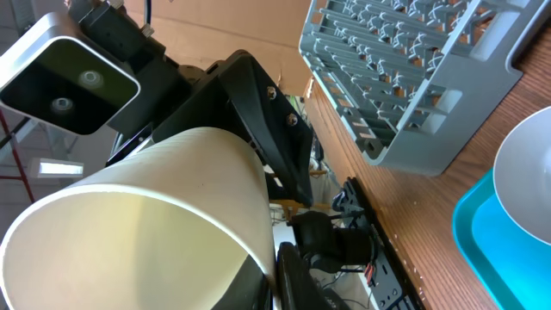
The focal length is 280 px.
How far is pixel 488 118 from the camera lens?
335mm

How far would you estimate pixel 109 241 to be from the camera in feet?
0.358

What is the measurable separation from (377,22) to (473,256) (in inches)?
16.94

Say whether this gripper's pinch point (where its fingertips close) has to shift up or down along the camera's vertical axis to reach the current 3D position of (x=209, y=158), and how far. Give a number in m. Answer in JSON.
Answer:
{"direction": "up", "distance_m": 0.033}

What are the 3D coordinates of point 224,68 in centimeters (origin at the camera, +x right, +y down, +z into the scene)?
(-2.5, -4.3, 14.2)

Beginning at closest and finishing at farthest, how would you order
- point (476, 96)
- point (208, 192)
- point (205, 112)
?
1. point (208, 192)
2. point (205, 112)
3. point (476, 96)

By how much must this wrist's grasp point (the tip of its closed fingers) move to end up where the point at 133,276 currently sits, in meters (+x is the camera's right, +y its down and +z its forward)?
(-0.057, 0.015, 0.018)

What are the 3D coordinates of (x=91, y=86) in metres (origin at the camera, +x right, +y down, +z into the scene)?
(-0.085, -0.031, 0.129)

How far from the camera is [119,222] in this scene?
112mm

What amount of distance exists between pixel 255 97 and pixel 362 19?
0.550 metres

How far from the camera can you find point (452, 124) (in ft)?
1.106

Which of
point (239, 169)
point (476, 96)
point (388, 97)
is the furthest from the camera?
point (388, 97)

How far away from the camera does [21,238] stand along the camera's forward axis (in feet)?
0.245

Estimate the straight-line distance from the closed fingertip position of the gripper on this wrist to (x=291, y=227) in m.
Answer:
0.356

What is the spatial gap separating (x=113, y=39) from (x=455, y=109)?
34.8 cm

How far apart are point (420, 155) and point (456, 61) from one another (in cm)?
12.5

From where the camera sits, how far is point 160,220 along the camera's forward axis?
0.412 feet

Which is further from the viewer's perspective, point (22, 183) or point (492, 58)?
point (22, 183)

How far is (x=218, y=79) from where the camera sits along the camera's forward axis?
142 millimetres

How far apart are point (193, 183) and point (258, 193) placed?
0.032 m

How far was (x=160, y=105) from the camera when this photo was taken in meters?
0.171

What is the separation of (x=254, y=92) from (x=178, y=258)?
8.2cm

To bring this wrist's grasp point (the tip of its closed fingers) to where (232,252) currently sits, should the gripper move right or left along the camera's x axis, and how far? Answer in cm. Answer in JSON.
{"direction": "left", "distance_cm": 1.8}

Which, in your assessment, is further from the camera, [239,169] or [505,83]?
[505,83]

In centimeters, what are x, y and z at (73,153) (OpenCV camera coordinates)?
(-180.7, 0.0, 250.9)

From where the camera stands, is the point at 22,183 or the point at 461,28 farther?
the point at 22,183

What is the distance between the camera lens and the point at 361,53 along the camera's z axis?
575 mm
